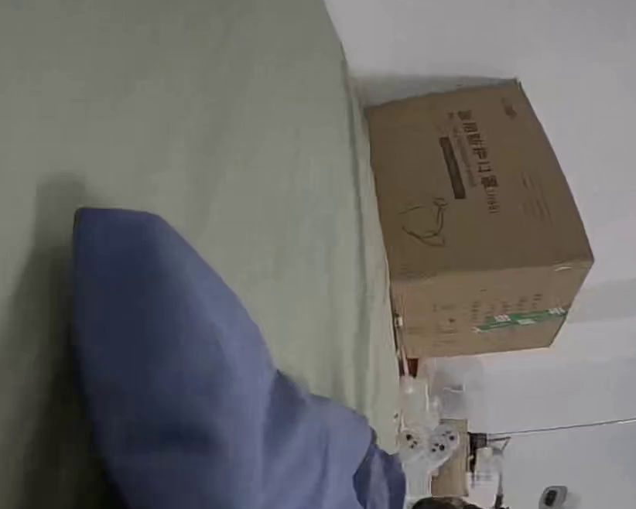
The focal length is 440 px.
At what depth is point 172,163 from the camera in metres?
0.149

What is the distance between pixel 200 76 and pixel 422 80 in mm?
1196

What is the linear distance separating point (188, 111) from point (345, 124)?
0.564 metres

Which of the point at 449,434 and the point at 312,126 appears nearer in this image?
the point at 312,126

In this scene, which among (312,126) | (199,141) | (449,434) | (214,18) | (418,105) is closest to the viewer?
(199,141)

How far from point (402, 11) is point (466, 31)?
184mm

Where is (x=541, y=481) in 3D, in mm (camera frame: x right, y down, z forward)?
(1695, 1478, 2660)

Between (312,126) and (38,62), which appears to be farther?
(312,126)

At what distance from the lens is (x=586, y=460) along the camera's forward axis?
2.624 m

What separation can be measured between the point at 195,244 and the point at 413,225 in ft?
3.130

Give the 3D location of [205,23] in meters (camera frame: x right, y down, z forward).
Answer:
(-0.051, -0.123, 0.209)

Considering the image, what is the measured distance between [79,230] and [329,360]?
262mm

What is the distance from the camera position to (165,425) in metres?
0.089

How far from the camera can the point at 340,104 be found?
0.702 meters

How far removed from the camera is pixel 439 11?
1.047 metres

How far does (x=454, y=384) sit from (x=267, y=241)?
4.934 feet

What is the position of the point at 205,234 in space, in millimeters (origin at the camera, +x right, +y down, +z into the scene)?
(-42, -8, 165)

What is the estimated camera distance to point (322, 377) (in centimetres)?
30.3

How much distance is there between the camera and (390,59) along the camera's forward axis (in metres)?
1.179

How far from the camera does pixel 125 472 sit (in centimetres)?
8.2

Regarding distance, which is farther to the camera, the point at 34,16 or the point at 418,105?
the point at 418,105

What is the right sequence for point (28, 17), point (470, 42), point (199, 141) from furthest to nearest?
point (470, 42) → point (199, 141) → point (28, 17)

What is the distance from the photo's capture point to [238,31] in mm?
260
